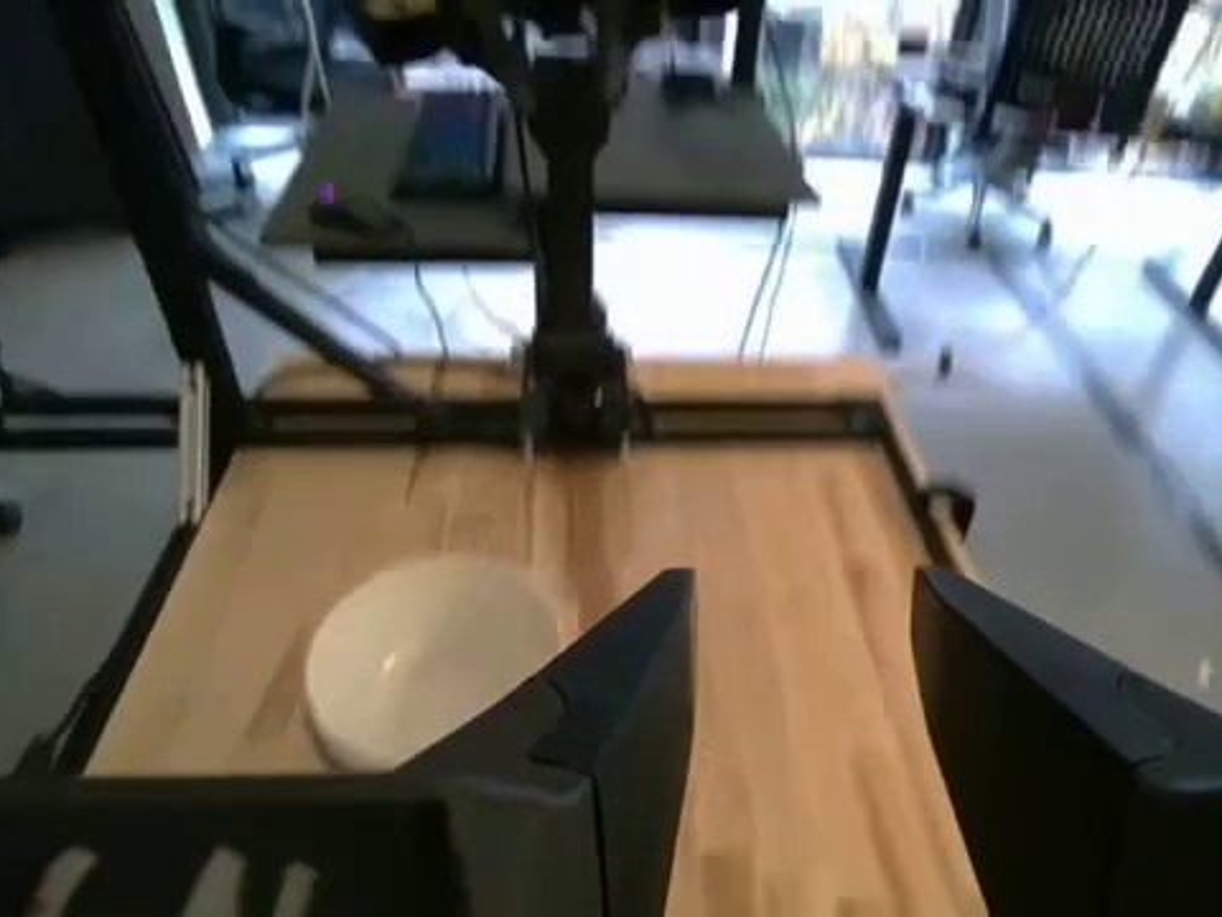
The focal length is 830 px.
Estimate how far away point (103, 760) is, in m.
0.617
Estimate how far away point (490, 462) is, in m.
0.922
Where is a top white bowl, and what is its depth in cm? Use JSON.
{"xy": [434, 638], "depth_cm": 54.8}
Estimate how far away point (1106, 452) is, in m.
2.593
